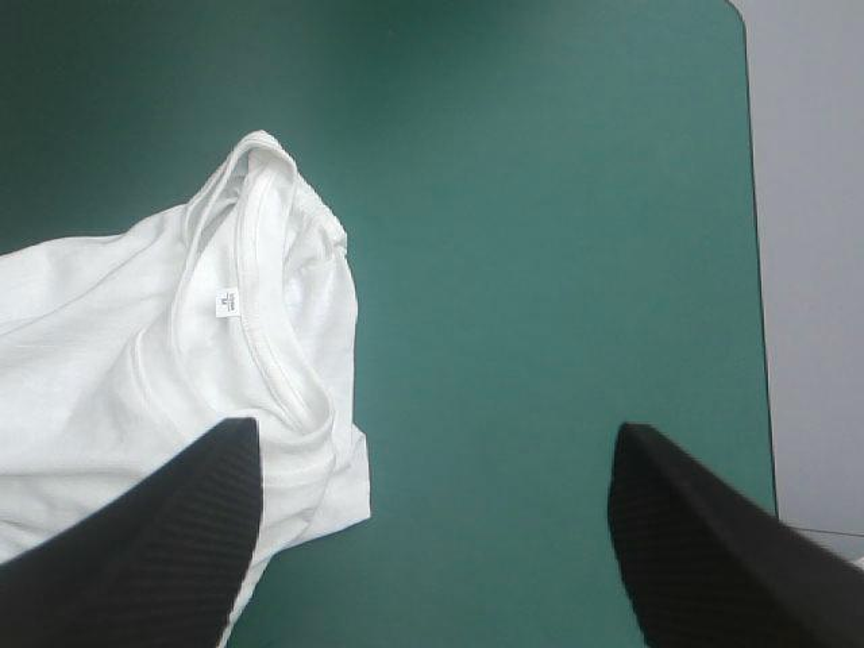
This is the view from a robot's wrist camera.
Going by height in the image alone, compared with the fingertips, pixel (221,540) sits lower.
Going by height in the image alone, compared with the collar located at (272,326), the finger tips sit lower.
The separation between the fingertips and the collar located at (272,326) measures 27 cm.
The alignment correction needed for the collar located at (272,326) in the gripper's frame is 9 cm left and 8 cm down.
